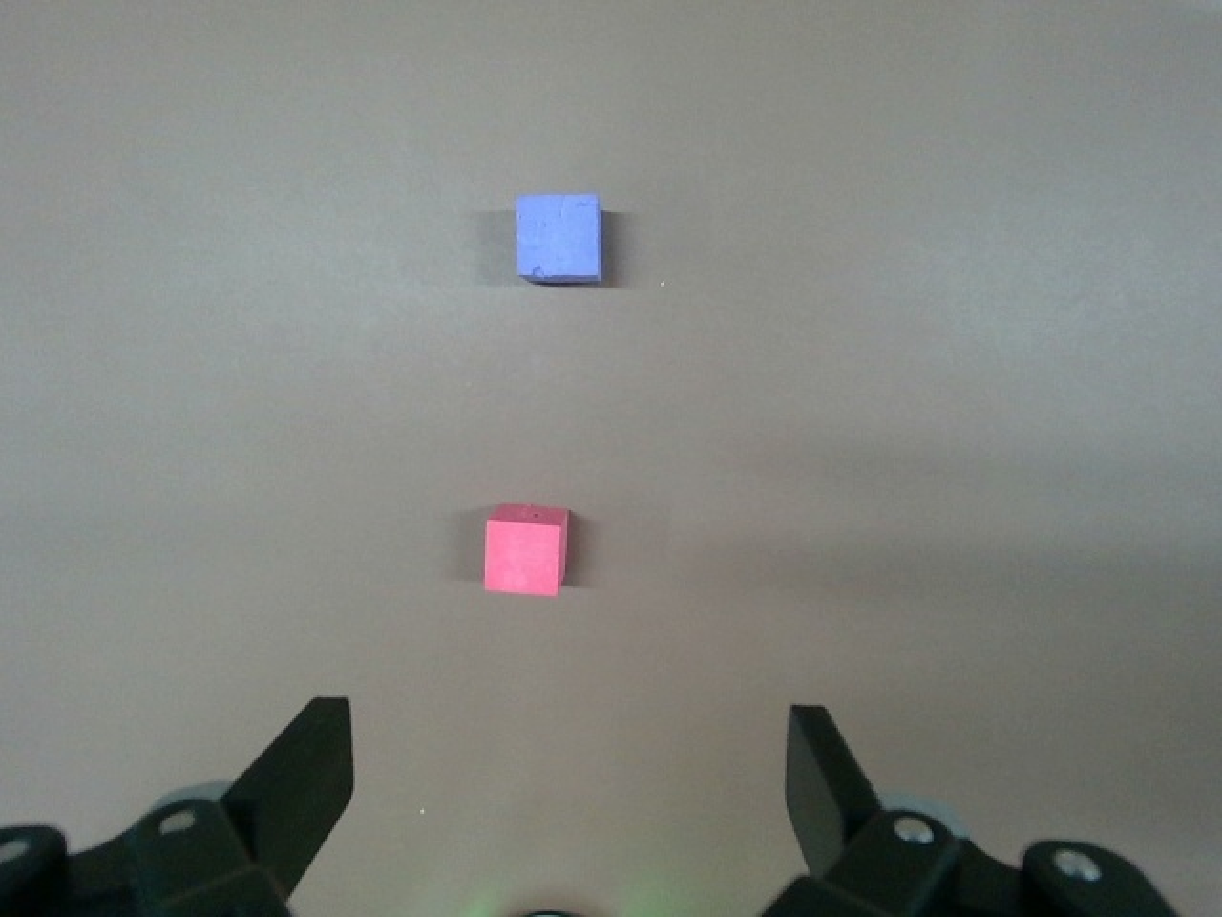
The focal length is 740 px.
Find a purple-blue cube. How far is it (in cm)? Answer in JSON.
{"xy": [558, 224], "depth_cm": 55.2}
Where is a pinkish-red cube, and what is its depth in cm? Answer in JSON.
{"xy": [524, 535], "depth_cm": 58.9}
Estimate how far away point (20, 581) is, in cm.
66.9
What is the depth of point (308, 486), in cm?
64.8
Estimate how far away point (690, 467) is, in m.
0.637
